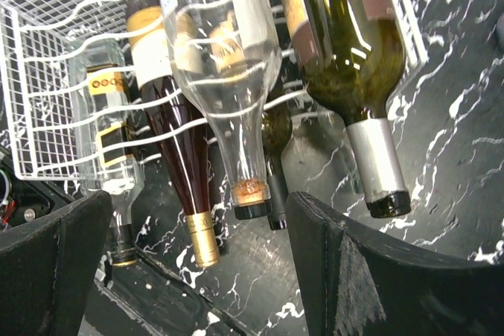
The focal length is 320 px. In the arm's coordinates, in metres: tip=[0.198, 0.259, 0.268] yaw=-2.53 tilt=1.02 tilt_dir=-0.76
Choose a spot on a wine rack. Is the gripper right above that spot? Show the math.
Wine rack: at (49, 10)
Spot straight below the gripper: (242, 198)
Offset right in the image ≈ -0.247 m
Offset up in the image ≈ 0.228 m
Image right, in the arm's axes = (cos(yaw), sin(yaw)) = (cos(-2.53), sin(-2.53)) = (-0.819, -0.574)
Image up, in the arm's axes = (-sin(yaw), cos(yaw)) = (0.574, -0.819)
Move = offset right * image right + offset up * image up = -0.247 * (-0.819, -0.574) + 0.228 * (0.574, -0.819) = (0.333, -0.045) m
New position = tip + move = (0.198, 0.259) + (0.333, -0.045) = (0.531, 0.214) m
Length of the move = sqrt(0.333^2 + (-0.045)^2) = 0.336 m
Lined up (within 0.02 m)? 0.336 >= 0.02, so no
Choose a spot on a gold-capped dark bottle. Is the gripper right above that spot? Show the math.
Gold-capped dark bottle: at (183, 147)
Spot straight below the gripper: (242, 198)
Offset right in the image ≈ -0.090 m
Offset up in the image ≈ 0.057 m
Image right, in the arm's axes = (cos(yaw), sin(yaw)) = (cos(-2.53), sin(-2.53)) = (-0.819, -0.574)
Image up, in the arm's axes = (-sin(yaw), cos(yaw)) = (0.574, -0.819)
Move = offset right * image right + offset up * image up = -0.090 * (-0.819, -0.574) + 0.057 * (0.574, -0.819) = (0.106, 0.005) m
New position = tip + move = (0.198, 0.259) + (0.106, 0.005) = (0.304, 0.264) m
Length of the move = sqrt(0.106^2 + 0.005^2) = 0.106 m
Lined up (within 0.02 m)? 0.106 >= 0.02, so no
